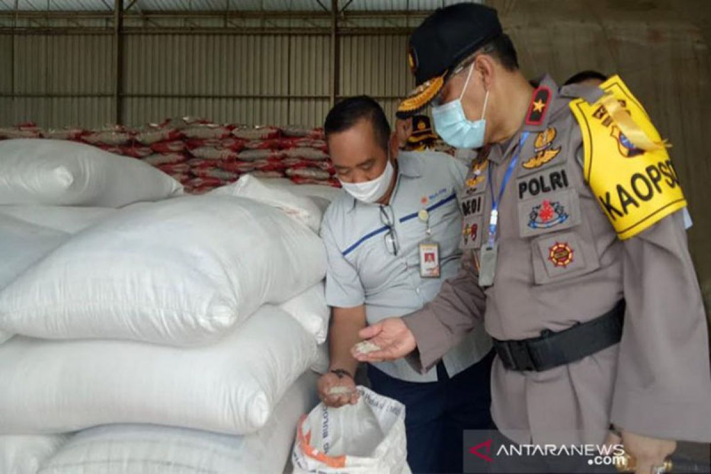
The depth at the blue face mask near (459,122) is 2.42 m.
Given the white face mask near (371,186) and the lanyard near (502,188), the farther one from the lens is the white face mask.
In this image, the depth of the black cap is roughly 2.35 m.
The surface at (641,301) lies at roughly 2.16 m from the camera.
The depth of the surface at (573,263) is 2.25 m.
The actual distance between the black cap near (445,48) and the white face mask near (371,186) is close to 0.69 m.
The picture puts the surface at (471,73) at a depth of 2.37 m.
